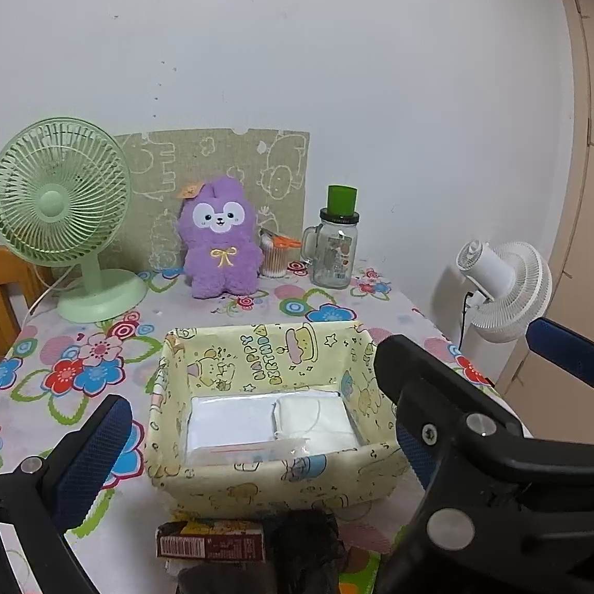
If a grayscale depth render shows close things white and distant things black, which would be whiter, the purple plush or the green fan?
the green fan
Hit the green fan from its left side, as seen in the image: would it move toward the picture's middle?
yes
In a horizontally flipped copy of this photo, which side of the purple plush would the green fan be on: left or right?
right
